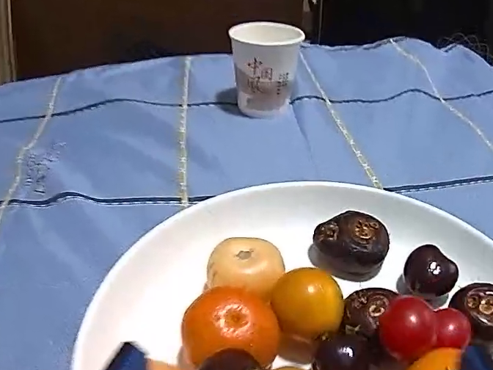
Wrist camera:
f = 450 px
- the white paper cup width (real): 61 mm
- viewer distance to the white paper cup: 402 mm
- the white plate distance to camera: 223 mm
